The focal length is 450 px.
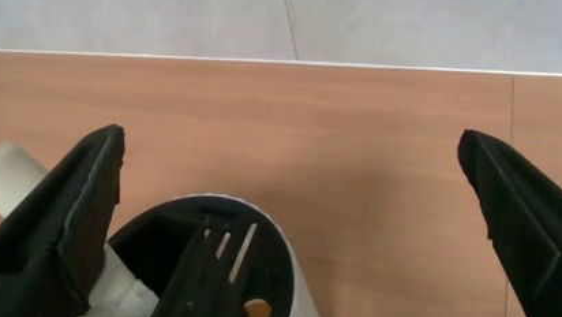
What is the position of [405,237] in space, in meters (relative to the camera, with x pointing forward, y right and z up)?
(0.508, 0.140, -0.088)

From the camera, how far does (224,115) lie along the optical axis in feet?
2.294

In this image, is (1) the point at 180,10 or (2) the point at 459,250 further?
(1) the point at 180,10

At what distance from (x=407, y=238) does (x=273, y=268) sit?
0.275 m

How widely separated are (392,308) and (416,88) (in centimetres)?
31.9

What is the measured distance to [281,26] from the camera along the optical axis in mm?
681

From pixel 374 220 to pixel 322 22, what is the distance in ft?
0.990

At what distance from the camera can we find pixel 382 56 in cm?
65.8

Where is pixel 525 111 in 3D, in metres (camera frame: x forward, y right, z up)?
(0.582, 0.314, 0.061)

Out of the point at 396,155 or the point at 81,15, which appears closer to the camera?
the point at 396,155

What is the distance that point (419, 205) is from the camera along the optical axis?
53.3 centimetres

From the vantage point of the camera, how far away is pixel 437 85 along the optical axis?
0.630 m

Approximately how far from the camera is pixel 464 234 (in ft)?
1.628

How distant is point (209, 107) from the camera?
71.6 cm

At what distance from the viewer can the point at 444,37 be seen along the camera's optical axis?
1.979 ft

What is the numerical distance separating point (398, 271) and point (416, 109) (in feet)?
0.774

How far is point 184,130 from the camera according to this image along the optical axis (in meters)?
0.707

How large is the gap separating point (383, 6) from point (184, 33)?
13.51 inches

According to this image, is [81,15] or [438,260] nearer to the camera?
[438,260]

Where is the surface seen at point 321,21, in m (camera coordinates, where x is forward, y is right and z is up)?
(0.652, 0.058, 0.201)

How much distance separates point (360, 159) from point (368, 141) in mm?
30
